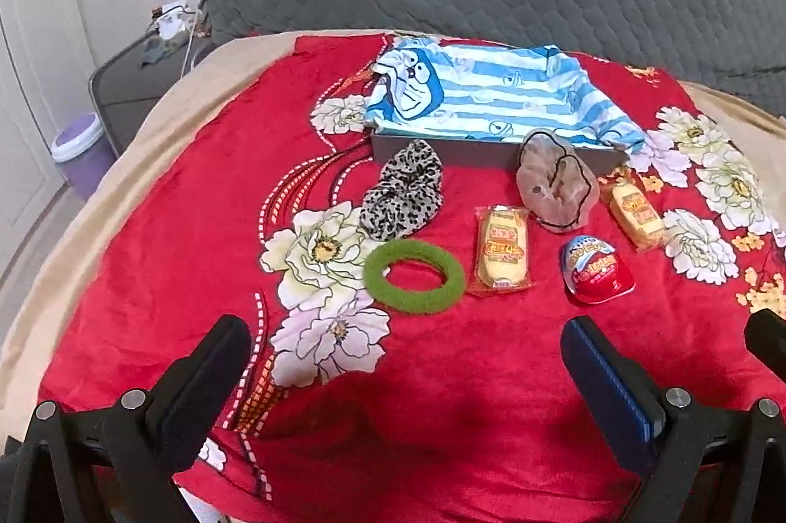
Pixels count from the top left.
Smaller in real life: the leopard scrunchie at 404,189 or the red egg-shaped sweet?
The red egg-shaped sweet
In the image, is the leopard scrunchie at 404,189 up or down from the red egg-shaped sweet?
Up
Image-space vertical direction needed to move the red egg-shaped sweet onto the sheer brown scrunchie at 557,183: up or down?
Up
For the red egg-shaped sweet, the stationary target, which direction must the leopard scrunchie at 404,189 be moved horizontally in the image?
Right
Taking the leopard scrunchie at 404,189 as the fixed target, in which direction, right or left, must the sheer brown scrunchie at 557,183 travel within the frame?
Left
